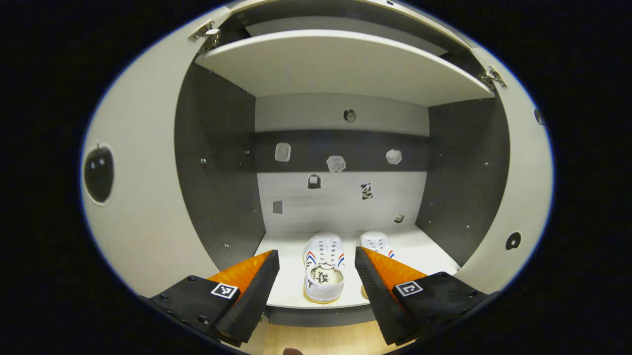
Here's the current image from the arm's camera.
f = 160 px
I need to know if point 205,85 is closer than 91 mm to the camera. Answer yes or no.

no

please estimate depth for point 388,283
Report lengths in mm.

Close to 76 mm.

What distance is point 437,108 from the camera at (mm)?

It's about 297 mm away.

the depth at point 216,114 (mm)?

197 mm, roughly.

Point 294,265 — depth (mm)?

Estimated at 291 mm.

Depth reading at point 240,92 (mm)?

Maybe 262 mm.

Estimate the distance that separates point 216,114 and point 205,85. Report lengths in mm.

64 mm or so.

